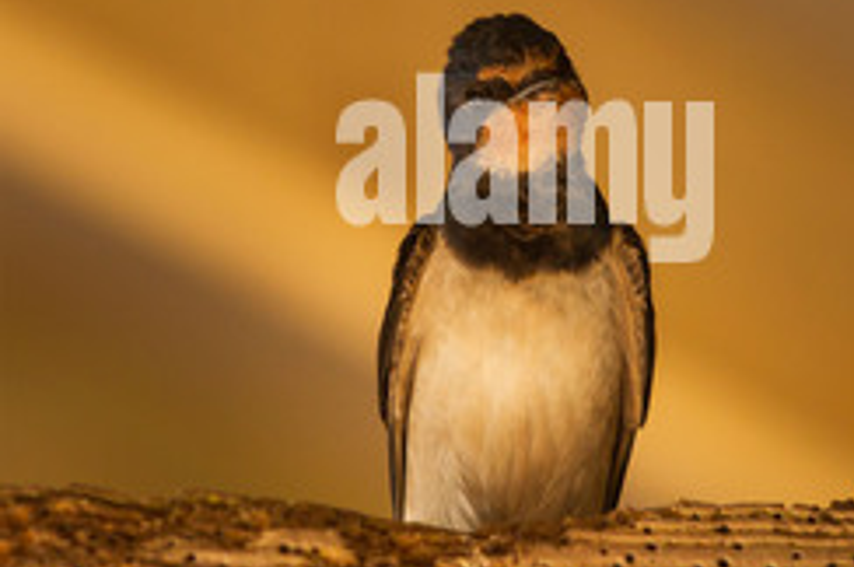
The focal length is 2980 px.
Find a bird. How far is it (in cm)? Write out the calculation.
Location: (516, 313)
Opposite edges: (509, 526), (523, 15)
Size in pixels = √((523 - 509)² + (526 - 15)²) = 511 px
Real size ≈ 10.0 cm
Distance = focal length × real size / size in pixels = 2980 × 10.0 / 511 = 58.3 cm
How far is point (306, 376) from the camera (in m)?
0.701
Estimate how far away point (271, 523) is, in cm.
44.5
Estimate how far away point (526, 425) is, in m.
0.583
